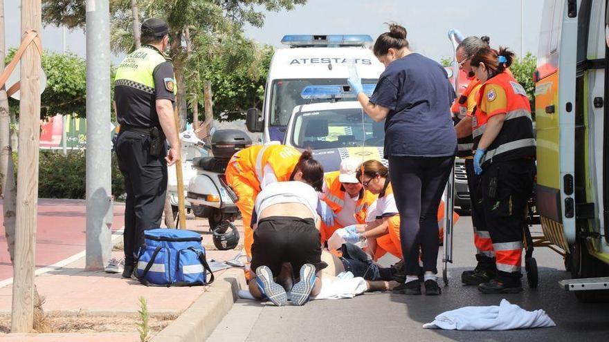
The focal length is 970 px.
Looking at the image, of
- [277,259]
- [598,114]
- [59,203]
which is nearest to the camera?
[598,114]

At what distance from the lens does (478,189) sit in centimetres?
778

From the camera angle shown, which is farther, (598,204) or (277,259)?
(277,259)

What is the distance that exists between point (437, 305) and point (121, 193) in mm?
18135

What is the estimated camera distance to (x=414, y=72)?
7461mm

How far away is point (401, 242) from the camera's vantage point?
7598 mm

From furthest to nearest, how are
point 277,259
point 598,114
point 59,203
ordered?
point 59,203 > point 277,259 > point 598,114

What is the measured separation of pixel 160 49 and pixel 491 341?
150 inches

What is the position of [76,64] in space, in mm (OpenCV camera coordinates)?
(-8305, -3882, 35344)

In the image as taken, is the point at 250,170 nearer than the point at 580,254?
No

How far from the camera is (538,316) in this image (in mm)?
6184

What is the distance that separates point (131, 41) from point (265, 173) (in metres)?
16.7

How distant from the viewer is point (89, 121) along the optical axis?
8.80 meters

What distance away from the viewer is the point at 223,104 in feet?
161

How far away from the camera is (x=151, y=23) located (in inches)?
316

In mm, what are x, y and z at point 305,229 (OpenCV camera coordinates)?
(8, 427, 7047)

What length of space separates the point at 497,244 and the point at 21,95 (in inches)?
147

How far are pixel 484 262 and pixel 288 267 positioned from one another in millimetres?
1777

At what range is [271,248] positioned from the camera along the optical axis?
7.00 meters

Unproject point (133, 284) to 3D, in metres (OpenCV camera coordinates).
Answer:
(-1.34, 0.89, 7.57)

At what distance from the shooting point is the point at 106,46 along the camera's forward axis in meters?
8.80

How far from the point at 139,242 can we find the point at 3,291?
121 cm

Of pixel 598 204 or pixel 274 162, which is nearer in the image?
pixel 598 204
